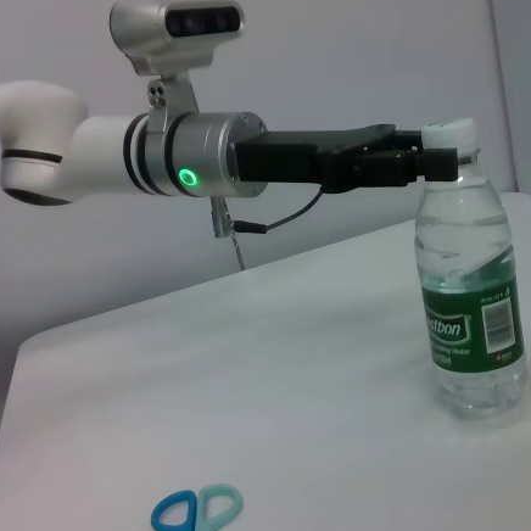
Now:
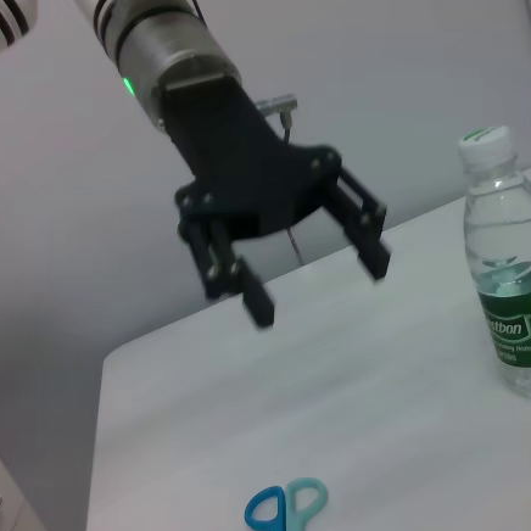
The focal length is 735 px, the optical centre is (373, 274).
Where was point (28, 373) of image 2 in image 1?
out of view
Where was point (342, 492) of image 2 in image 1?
[259, 502]
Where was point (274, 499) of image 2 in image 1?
[185, 504]
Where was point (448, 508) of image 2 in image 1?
[368, 526]
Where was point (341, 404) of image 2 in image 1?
[268, 412]
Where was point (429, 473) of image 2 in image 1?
[352, 488]
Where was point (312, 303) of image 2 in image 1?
[249, 308]
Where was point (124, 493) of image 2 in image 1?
[24, 485]
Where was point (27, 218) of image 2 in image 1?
out of view
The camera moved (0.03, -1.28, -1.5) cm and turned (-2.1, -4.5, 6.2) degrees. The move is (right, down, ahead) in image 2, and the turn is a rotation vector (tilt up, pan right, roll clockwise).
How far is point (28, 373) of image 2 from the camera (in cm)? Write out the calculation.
Match in image 1: out of view, so can't triangulate
Depth ≈ 83.0 cm
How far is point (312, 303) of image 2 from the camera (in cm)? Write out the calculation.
Match in image 1: (249, 308)
Lens distortion: small
Without the rotation = (249, 308) rotated by (2.1, 4.5, -6.2) degrees = (311, 291)
Disparity in y = 291 - 303 = -12 px
Pixels from centre = 291 - 274 = 17 px
Depth = (focal length × move down - pixels from centre × move ahead) / disparity = (735 × (-1.28) - 17 × (-1.5)) / (-12) = (-940.8 - (-25.5)) / (-12) = -915.3 / (-12) = 76.3 cm
